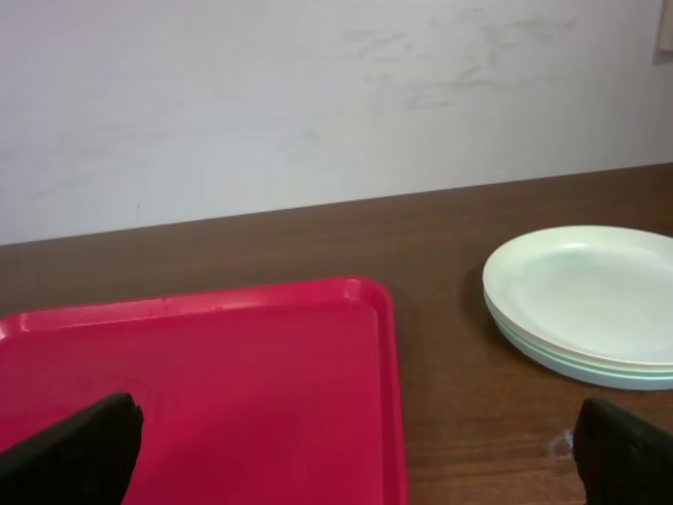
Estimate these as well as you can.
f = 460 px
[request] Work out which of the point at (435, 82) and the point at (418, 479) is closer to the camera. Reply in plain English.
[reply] Going with the point at (418, 479).
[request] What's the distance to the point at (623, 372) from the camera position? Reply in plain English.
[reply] It's about 0.273 m away.
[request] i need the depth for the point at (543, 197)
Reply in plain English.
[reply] 0.546 m or so.
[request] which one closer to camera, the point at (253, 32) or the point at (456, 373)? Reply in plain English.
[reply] The point at (456, 373).
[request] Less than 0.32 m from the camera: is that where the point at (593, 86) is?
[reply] No.
